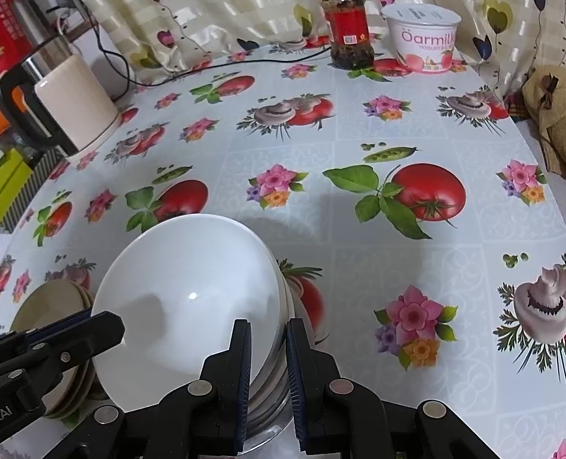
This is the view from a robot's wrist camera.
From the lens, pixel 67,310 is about 23.2 centimeters away.
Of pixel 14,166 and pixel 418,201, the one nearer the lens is pixel 418,201.
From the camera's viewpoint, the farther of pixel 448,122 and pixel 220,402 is pixel 448,122.
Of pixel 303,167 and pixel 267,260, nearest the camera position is pixel 267,260.
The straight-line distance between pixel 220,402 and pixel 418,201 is 22.3 centimeters.
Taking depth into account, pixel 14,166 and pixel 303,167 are 59.4 centimeters apart.
